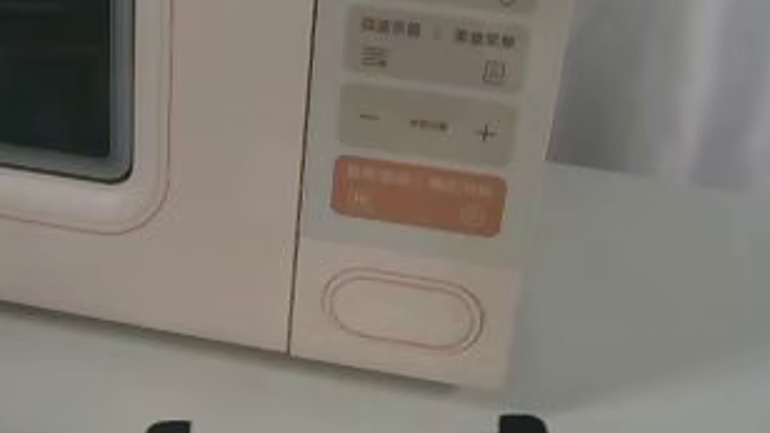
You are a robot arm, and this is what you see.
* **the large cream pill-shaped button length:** 58 millimetres
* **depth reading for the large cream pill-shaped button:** 360 millimetres
